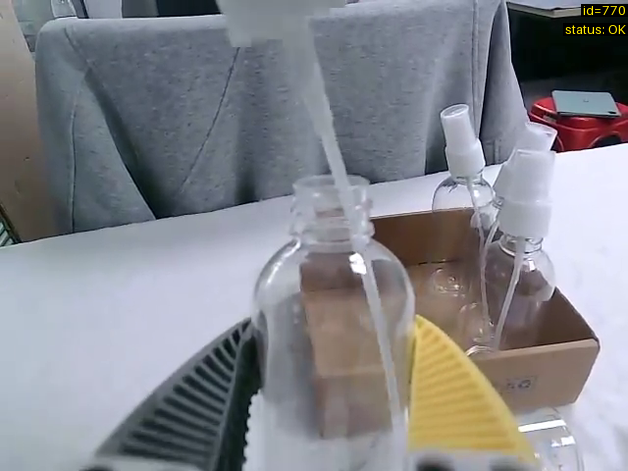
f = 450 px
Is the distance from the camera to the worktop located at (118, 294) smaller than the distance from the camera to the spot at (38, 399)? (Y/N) N.
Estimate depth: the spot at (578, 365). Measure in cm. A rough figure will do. ~22cm.
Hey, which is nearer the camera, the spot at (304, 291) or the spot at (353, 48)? The spot at (304, 291).
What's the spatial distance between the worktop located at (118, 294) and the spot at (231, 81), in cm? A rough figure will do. ~18cm.
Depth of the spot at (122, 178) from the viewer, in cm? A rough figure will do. ~34cm.
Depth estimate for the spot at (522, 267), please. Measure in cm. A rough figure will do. ~20cm.
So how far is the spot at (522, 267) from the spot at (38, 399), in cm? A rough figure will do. ~27cm.
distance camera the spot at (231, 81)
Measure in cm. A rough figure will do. ~34cm.
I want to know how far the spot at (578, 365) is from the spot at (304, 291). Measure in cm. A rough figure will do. ~19cm.
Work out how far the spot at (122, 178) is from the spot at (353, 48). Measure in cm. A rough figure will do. ~20cm.
